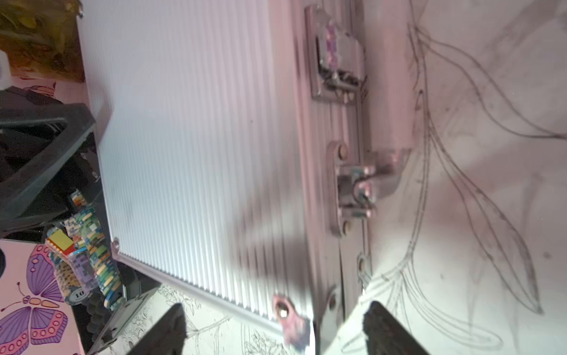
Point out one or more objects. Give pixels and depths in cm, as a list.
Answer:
- latch [337, 60]: 8.6 cm

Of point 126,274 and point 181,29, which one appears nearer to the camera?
point 181,29

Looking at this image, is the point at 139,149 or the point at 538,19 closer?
the point at 538,19

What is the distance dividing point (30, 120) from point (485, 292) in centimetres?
26.4

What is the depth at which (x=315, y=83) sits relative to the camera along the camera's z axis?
0.275 ft

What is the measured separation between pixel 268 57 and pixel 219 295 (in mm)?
103

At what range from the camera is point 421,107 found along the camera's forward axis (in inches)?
4.44

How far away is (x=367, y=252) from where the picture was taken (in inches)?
5.06

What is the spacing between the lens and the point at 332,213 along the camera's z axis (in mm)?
92

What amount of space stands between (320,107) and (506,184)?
8.1cm

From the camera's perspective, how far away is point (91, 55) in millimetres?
179

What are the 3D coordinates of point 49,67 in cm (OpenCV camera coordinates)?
(-36.3, -15.9, 36.0)

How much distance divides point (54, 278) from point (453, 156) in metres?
0.95

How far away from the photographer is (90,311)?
0.40 metres

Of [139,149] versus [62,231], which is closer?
[139,149]

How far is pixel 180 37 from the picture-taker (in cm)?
11.1

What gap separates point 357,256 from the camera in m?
0.11

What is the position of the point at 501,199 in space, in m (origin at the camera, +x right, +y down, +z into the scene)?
(0.088, 0.008, 0.100)
